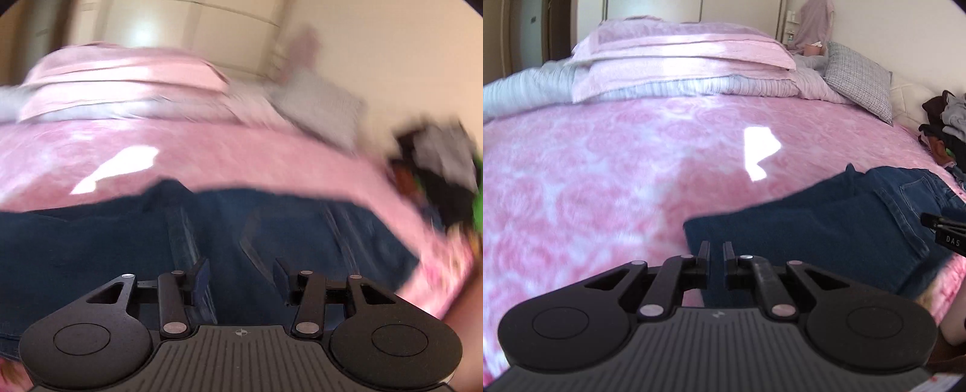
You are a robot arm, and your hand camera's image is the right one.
[INFO] farthest of the checked pillow located at 857,78 and the spot at pixel 819,276: checked pillow located at 857,78
[INFO] measured depth of the spot at pixel 815,66 (inches): 41
[INFO] larger camera distance the spot at pixel 704,194 or the spot at pixel 766,299: spot at pixel 704,194
[INFO] the spot at pixel 774,215 camera depth (inches): 10
[INFO] the spot at pixel 886,107 distance from lens (inches): 32
[INFO] estimated depth of the spot at pixel 780,131 (inches): 21
[INFO] line length the checked pillow located at 857,78 to the spot at pixel 815,66 (inches): 12
